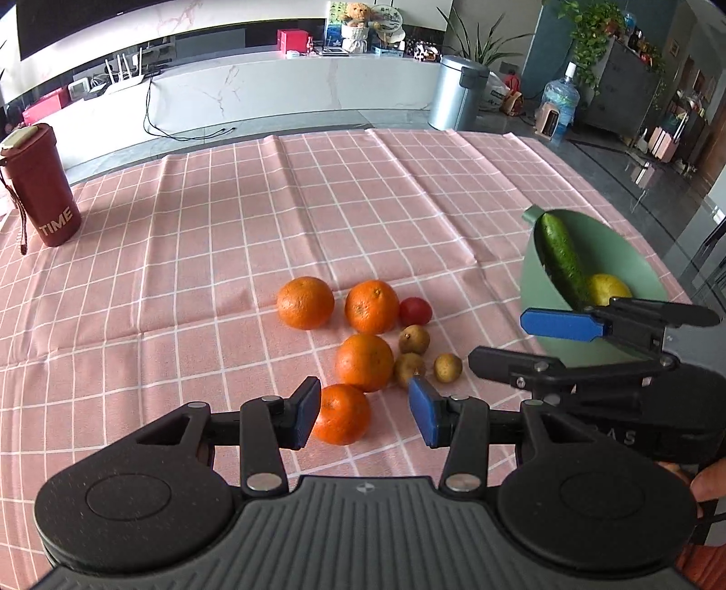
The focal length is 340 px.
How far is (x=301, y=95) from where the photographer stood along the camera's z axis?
1446mm

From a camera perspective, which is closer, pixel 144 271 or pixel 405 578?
pixel 405 578

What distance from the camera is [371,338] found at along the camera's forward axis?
251 millimetres

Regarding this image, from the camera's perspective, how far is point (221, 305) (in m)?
0.29

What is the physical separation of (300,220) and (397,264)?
0.12m

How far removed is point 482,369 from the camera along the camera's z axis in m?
0.18

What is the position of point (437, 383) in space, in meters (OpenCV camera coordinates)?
(0.060, 0.067, 0.273)

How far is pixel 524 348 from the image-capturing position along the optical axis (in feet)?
0.99

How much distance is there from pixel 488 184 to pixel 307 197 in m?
0.28

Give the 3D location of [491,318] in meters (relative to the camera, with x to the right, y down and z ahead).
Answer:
(0.125, 0.015, 0.320)

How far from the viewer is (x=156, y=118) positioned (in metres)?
1.21

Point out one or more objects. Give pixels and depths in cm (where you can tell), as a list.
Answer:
- red cup (41, 186)
- red tomato (415, 311): 29.1 cm

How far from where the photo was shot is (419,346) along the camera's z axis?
0.889 feet

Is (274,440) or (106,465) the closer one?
(106,465)

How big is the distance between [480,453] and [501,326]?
26.8 cm

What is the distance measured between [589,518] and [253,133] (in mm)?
1646

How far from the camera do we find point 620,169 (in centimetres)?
192.6

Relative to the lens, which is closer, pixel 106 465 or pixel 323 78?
pixel 106 465
